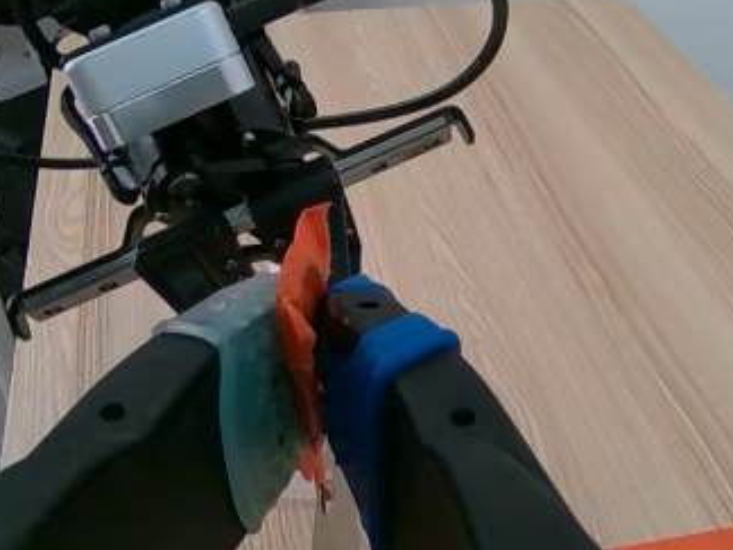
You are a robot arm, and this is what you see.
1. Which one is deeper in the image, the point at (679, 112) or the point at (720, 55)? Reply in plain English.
It would be the point at (720, 55).
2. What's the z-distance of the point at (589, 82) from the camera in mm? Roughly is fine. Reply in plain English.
The point at (589, 82) sits about 820 millimeters away.
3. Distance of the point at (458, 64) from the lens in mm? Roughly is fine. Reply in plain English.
839 millimeters.
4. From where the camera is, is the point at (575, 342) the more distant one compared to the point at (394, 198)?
no
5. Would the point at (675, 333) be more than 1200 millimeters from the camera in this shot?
no
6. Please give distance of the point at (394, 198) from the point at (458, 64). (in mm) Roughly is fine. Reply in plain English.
I get 225 millimeters.
